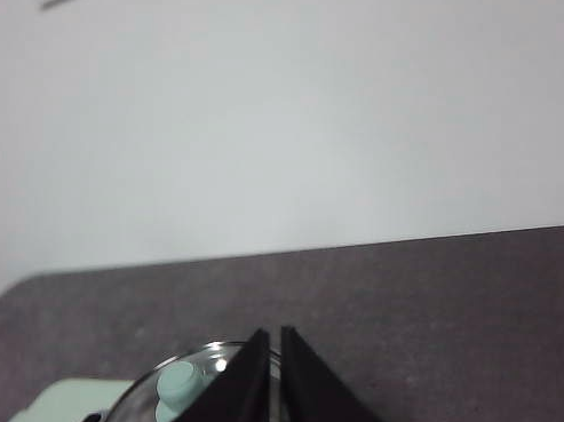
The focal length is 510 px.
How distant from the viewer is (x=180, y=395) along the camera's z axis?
1.134ft

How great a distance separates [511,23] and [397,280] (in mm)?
346

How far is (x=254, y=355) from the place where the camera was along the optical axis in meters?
0.105

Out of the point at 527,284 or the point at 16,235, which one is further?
the point at 16,235

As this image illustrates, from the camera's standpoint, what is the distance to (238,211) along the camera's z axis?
861 mm

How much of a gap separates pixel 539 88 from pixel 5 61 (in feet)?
2.638

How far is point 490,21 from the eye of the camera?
62.5 centimetres

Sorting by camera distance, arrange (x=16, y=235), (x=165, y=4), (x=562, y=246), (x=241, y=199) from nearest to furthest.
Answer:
(x=562, y=246) → (x=165, y=4) → (x=241, y=199) → (x=16, y=235)

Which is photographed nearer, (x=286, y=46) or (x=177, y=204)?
(x=286, y=46)

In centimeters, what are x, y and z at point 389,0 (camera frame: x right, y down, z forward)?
(13.3, -26.0, 64.8)

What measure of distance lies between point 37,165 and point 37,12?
0.275m

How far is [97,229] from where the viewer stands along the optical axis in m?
0.971

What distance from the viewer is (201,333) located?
0.720 meters

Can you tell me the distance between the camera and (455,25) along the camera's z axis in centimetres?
63.9

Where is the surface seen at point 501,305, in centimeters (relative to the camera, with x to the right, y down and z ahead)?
(25.4, 11.0, 60.2)

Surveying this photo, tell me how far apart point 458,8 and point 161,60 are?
1.363ft

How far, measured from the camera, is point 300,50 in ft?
2.324

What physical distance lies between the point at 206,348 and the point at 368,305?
29.5 cm

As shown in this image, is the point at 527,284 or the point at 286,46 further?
the point at 286,46

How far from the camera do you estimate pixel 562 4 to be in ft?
1.950

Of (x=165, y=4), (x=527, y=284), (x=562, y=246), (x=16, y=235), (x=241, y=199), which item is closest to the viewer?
(x=527, y=284)

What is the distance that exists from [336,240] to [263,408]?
73.3 centimetres

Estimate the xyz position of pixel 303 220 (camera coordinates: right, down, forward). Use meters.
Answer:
(0.035, 0.015, 0.833)
